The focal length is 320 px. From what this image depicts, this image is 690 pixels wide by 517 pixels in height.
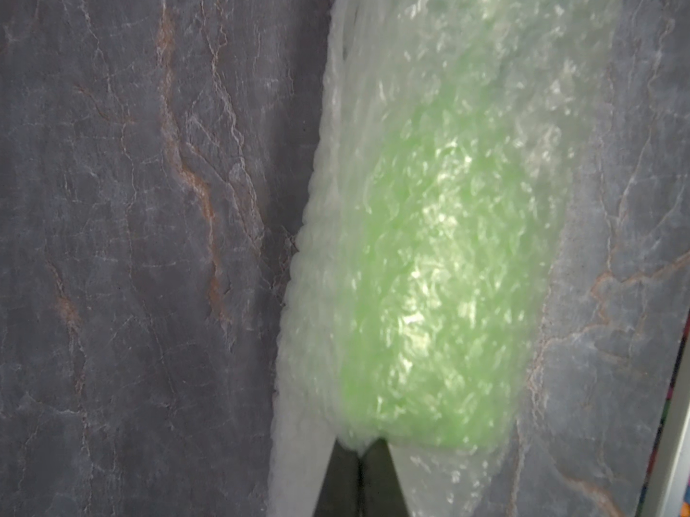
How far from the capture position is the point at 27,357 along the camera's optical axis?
8.34 inches

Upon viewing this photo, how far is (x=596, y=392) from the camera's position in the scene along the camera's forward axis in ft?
0.531

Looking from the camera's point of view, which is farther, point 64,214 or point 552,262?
point 64,214

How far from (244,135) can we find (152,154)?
5.7 centimetres

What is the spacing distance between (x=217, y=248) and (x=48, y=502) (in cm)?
20.0

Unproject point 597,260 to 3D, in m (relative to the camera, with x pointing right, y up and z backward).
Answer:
(0.127, -0.001, -0.158)

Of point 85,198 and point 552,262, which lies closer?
point 552,262

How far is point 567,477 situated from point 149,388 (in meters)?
0.242

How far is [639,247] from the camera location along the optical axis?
0.510 ft

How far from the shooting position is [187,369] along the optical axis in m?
0.195

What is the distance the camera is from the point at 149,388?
200 mm

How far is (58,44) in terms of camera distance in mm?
197

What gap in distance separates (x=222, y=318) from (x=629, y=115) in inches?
9.18

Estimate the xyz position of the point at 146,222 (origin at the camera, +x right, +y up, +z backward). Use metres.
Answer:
(-0.116, 0.020, -0.194)

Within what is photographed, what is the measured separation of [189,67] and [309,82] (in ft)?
0.229

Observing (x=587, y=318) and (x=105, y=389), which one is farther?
(x=105, y=389)

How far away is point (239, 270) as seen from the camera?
0.187 m

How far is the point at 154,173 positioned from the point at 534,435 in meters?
0.251

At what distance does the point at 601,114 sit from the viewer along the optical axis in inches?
6.09

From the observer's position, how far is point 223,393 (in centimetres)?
19.3

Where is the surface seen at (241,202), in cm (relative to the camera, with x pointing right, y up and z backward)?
(-5.8, 2.9, -18.5)
